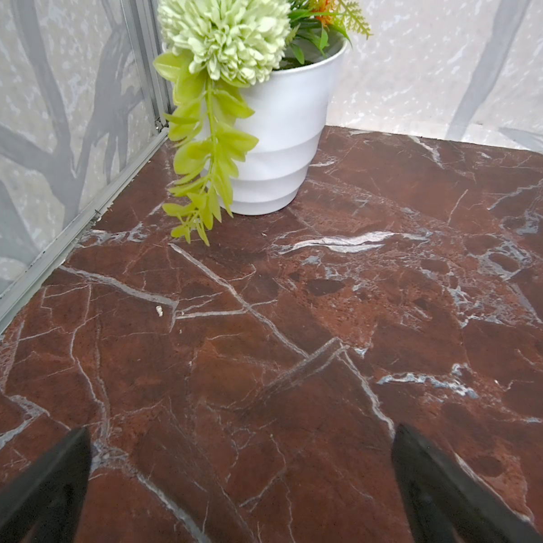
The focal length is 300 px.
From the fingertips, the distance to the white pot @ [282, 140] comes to 17.9 cm.
